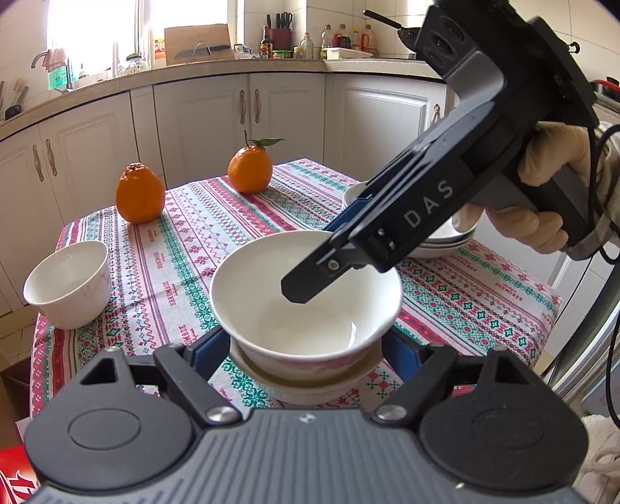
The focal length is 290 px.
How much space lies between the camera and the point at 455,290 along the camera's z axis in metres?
0.284

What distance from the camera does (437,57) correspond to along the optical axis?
13.5 centimetres

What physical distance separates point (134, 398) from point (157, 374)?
3.0cm

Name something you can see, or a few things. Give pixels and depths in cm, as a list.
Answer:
- tablecloth [186, 233]: 37.5 cm

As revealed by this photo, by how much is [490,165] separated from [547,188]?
7.3 centimetres

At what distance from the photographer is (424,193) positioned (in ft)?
0.303

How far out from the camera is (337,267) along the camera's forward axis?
129 mm

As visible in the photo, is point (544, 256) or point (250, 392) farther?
point (544, 256)

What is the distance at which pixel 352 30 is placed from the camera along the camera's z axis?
1.237 meters

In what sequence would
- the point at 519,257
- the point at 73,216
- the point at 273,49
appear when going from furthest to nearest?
1. the point at 273,49
2. the point at 73,216
3. the point at 519,257

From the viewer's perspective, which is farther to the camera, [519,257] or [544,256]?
[519,257]

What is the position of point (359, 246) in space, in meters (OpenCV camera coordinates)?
(0.019, -0.005, 0.104)

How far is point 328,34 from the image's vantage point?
3.924 feet

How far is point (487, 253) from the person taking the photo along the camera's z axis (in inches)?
13.56

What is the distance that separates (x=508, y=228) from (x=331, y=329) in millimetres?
123

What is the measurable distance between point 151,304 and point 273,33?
5.332ft

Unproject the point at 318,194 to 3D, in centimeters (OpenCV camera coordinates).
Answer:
(1.9, -11.6, 49.5)

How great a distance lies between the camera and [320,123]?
126.3 centimetres
